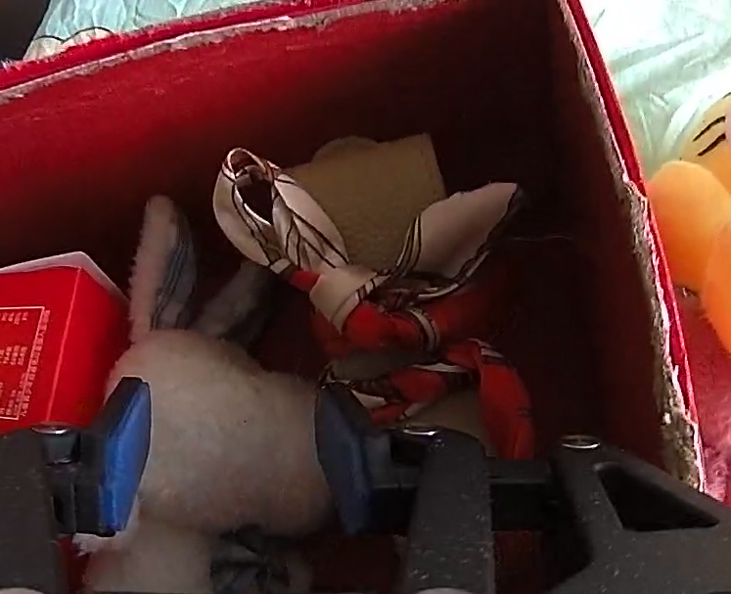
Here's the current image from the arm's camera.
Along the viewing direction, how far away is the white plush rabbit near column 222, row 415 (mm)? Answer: about 183mm
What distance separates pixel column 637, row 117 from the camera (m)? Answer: about 0.282m
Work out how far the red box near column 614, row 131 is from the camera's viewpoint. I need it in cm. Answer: about 14.0cm
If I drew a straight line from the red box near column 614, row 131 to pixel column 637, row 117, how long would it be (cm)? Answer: about 16.0cm
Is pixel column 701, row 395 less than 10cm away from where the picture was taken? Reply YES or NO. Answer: NO
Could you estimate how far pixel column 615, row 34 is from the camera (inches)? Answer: about 11.9in
